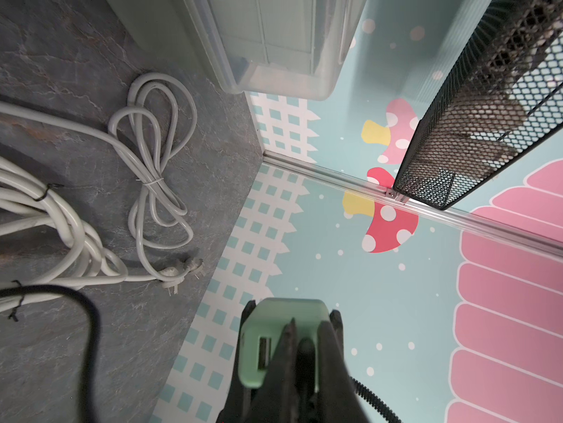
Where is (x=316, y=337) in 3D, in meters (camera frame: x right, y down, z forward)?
(0.014, 0.044, 0.089)

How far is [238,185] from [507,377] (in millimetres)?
781

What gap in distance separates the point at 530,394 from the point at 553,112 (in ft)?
2.236

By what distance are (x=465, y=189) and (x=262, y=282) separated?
524 mm

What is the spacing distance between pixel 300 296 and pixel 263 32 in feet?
1.878

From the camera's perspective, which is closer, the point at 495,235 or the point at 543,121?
the point at 543,121

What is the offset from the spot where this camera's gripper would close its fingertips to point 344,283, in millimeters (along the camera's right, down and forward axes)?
(165, 137, 539)

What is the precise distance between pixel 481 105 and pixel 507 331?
2.113ft

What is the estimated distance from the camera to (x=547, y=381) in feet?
1.644

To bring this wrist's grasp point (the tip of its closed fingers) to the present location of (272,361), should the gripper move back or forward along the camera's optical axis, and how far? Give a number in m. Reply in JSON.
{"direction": "back", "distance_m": 0.020}

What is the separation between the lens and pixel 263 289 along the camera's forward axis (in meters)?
0.659

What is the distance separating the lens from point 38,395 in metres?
0.287

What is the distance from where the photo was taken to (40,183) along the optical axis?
20.7 cm

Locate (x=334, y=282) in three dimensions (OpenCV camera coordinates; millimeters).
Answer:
(149, 182, 640)

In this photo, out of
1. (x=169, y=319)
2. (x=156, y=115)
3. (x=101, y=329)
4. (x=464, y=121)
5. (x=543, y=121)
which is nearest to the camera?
(x=543, y=121)

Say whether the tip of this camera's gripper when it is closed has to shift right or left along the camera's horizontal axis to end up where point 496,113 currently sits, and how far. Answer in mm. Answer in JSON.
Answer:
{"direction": "right", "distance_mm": 185}

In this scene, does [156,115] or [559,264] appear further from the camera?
[559,264]

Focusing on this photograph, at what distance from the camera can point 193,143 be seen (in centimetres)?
40.0

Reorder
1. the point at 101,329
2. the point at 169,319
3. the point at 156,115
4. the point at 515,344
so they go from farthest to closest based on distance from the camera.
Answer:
the point at 515,344 > the point at 169,319 > the point at 101,329 > the point at 156,115

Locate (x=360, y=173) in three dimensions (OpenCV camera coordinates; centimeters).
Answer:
(23.9, -10.6, 68.3)

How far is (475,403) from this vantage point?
1.665 feet

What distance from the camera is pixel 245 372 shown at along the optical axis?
97 mm

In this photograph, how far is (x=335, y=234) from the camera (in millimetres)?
687

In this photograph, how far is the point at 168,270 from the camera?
411 mm

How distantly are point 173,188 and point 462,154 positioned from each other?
0.398 m

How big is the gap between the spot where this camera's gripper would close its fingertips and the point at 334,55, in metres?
0.192

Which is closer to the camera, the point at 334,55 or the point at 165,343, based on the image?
the point at 334,55
